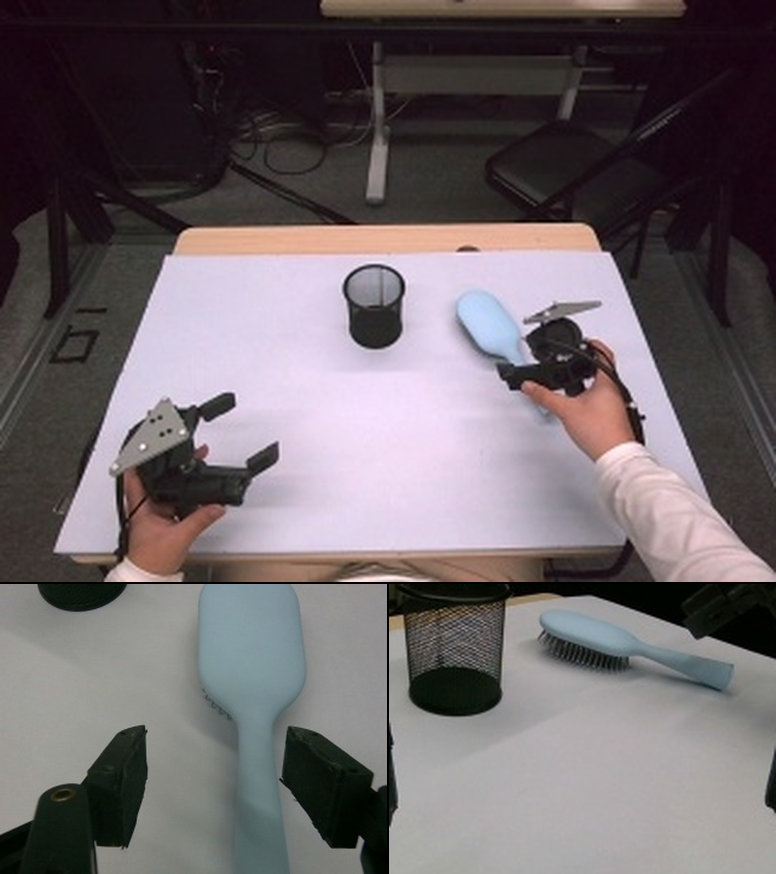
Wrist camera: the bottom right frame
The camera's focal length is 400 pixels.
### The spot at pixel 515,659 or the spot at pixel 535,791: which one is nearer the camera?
spot at pixel 535,791

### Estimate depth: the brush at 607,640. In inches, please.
17.2

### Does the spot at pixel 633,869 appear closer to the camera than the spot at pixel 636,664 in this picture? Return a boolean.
True

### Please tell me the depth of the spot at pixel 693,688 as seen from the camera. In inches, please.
17.9

